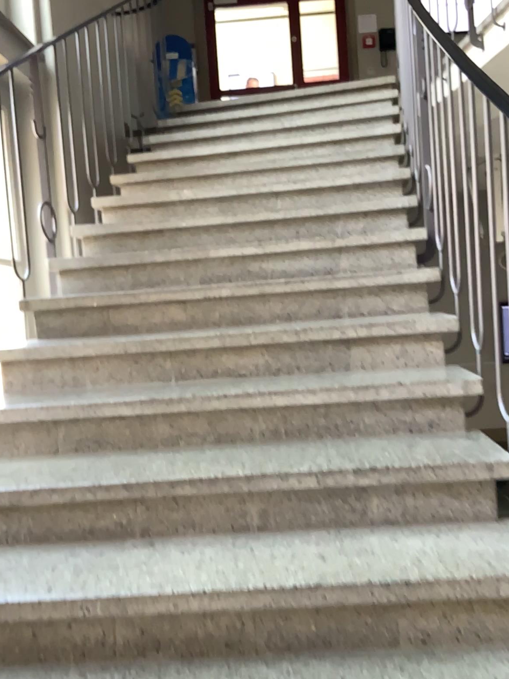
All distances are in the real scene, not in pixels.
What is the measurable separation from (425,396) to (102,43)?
300cm

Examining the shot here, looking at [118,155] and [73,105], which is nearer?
[73,105]

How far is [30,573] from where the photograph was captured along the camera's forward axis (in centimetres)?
167

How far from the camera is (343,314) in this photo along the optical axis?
2.55 meters

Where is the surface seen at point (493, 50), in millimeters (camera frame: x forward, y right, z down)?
(3820, 1299, -1567)

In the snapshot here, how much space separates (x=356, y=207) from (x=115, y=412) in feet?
5.47

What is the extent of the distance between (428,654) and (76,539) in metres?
0.92

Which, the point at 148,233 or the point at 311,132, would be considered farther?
the point at 311,132

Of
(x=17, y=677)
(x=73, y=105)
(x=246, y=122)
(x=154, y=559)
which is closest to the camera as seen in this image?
(x=17, y=677)

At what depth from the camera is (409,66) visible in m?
2.84

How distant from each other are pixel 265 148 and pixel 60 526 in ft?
8.96

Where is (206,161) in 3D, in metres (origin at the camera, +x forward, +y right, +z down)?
(3.93, -0.27, -0.99)

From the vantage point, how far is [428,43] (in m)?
2.68

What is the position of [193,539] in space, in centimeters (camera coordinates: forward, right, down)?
(177, -15, 50)

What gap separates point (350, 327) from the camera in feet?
8.12

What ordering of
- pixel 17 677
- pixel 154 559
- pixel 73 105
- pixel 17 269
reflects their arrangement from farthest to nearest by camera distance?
1. pixel 73 105
2. pixel 17 269
3. pixel 154 559
4. pixel 17 677

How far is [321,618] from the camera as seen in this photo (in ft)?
4.93

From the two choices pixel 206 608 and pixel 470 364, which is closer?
pixel 206 608

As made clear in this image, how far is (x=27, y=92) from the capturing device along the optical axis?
10.5 feet

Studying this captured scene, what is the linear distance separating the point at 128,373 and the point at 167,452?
473 millimetres

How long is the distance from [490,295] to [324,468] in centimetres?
64

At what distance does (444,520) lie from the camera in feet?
5.66

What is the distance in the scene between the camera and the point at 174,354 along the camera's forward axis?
243 cm
